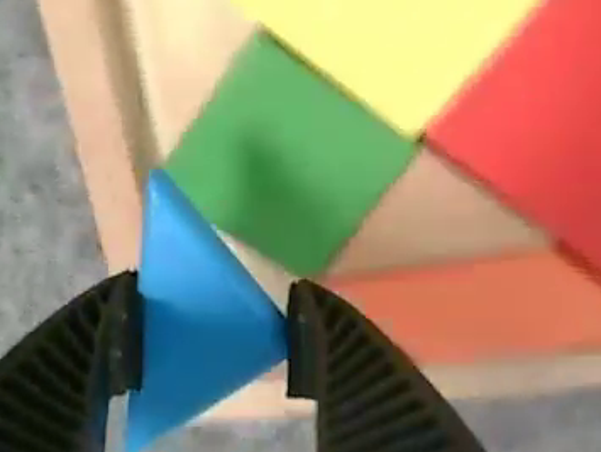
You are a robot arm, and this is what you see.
**Question:** i need the depth for the spot at [192, 100]
I need it in metres. Use a full sentence.
**Answer:** Measured from the camera, the spot at [192, 100] is 0.143 m away.

**Question:** Looking at this photo, what's the depth of the green square at [281, 158]? I need it in metres. Use a full sentence.
**Answer:** The green square at [281, 158] is at a depth of 0.144 m.

**Question:** From this vantage point, how far off is the spot at [264, 341]? I need it in metres. Use a full sentence.
**Answer:** The distance from the camera to the spot at [264, 341] is 0.120 m.

**Question:** When you look at this picture and think about how far things are from the camera, which would you say is nearer, the spot at [276, 214] or the small blue triangle at [192, 349]? Use a full sentence.
**Answer:** In the depth comparison of the spot at [276, 214] and the small blue triangle at [192, 349], the closer one is the small blue triangle at [192, 349].

**Question:** So is the spot at [351, 275] further from the camera than 0.3 m, would you say?
**Answer:** no

**Question:** Taking depth into account, what's the distance between the spot at [276, 214] and the small blue triangle at [192, 349]? I need it in metres. Use a full sentence.
**Answer:** The real-world distance between the spot at [276, 214] and the small blue triangle at [192, 349] is approximately 0.038 m.

**Question:** Compute the depth of the spot at [339, 51] in camera coordinates. I need it in metres. Use a full sentence.
**Answer:** The range from the camera to the spot at [339, 51] is 0.135 m.

